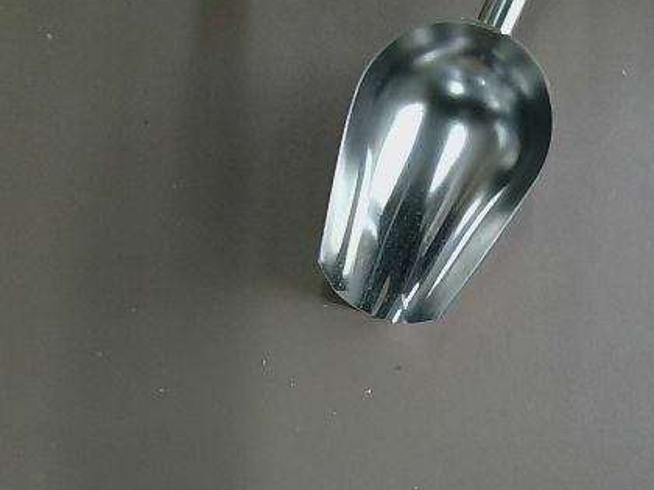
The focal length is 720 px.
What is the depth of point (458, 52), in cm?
34.2
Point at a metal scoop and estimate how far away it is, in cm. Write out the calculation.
Location: (428, 178)
Endpoints: (399, 322), (475, 21)
Span in pixels = √((475 − 399)² + (322 − 21)²) = 310 px
True span ≈ 14.6 cm
Depth = focal length × true span / span in pixels = 720 × 14.6 / 310 = 33.9 cm
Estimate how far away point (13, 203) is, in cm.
36.8
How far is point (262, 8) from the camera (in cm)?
37.6
